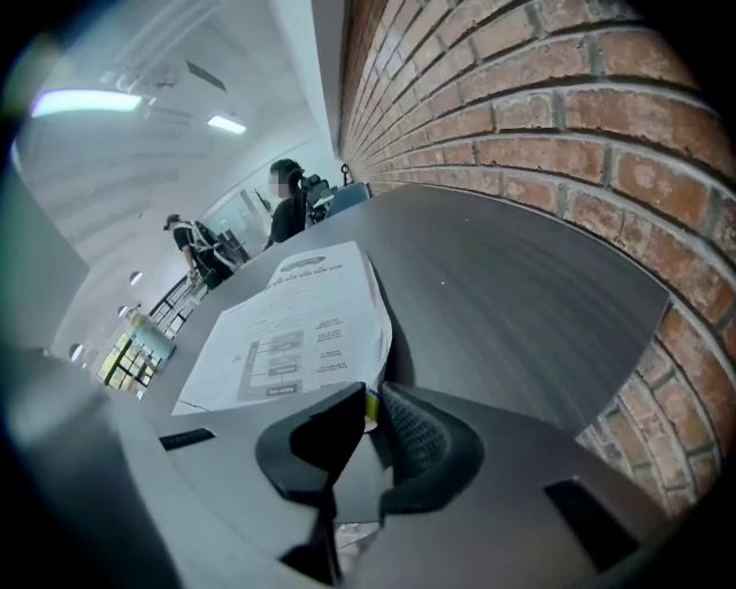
What's the depth of the dark grey desk at (506, 288) in this frame? Measure in millimeters. Number only. Answer: 128
What's the depth of the thin white printed paper book at (292, 322) in this frame? Measure in millimeters. Number only. Answer: 180
What's the depth of the spot at (288, 157) in this frame? Measure in millimeters. Number only. Answer: 3592
What's the depth of the spot at (474, 379) in this frame? Measure in millimeters. Number only. Answer: 92
